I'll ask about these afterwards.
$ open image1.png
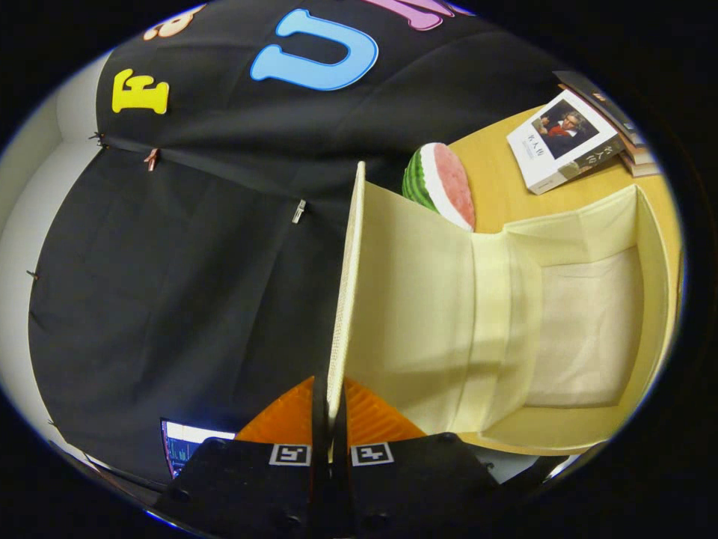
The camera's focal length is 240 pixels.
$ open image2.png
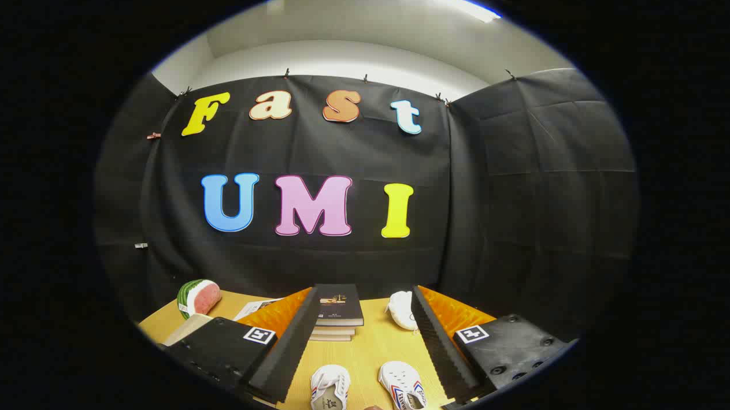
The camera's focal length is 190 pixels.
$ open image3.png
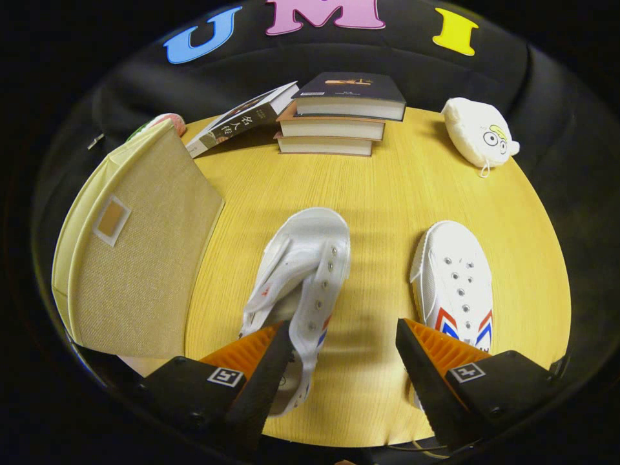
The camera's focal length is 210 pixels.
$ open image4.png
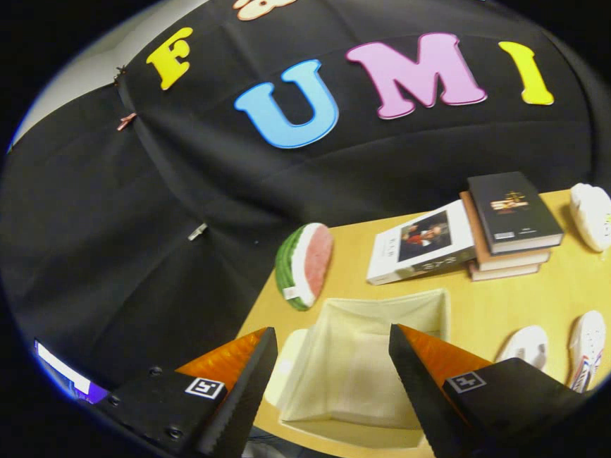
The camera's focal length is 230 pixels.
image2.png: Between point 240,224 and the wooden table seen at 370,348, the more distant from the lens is point 240,224.
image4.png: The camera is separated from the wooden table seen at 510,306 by 0.296 meters.
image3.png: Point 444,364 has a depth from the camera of 0.068 meters.
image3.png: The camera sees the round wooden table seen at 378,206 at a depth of 0.275 meters.
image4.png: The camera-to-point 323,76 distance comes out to 0.569 meters.
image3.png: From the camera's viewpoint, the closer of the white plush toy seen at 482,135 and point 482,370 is point 482,370.
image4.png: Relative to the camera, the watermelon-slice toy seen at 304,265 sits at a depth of 0.609 meters.
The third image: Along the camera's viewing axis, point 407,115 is 0.421 meters out.
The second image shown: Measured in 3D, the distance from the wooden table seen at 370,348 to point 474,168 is 1.114 meters.
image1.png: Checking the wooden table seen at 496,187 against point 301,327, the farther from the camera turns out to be point 301,327.
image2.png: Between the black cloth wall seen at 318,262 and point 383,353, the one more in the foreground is point 383,353.
